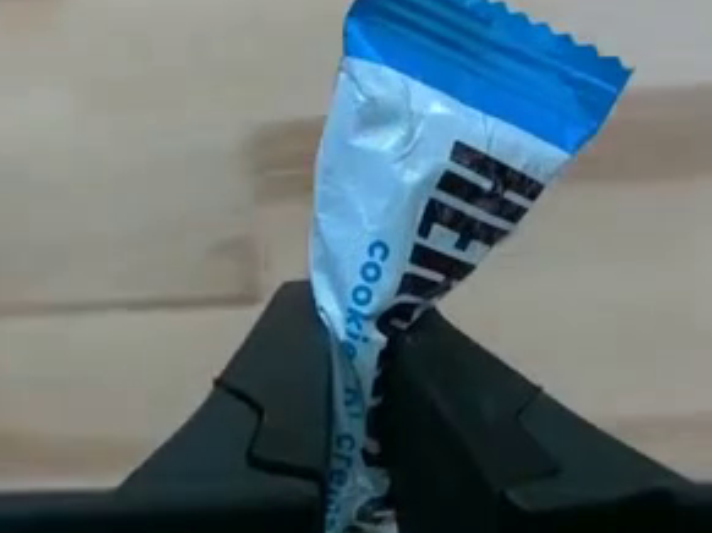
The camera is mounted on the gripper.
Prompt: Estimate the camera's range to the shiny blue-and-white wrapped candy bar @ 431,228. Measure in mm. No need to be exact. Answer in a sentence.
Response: In camera coordinates, the shiny blue-and-white wrapped candy bar @ 431,228 has a depth of 91 millimeters.

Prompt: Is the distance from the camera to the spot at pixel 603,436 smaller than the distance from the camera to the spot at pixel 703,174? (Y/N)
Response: Y

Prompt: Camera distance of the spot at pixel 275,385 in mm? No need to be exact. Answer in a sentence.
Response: From the viewpoint of this photo, the spot at pixel 275,385 is 76 millimeters away.

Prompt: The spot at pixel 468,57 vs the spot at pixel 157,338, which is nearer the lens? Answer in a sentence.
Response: The nearer to the camera, of the spot at pixel 468,57 and the spot at pixel 157,338, is the spot at pixel 468,57.

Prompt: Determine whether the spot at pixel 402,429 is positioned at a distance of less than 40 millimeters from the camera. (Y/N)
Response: N

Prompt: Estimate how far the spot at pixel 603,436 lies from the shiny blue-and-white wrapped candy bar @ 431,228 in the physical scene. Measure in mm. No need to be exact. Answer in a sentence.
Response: Between the shiny blue-and-white wrapped candy bar @ 431,228 and the spot at pixel 603,436, the distance is 31 millimeters.

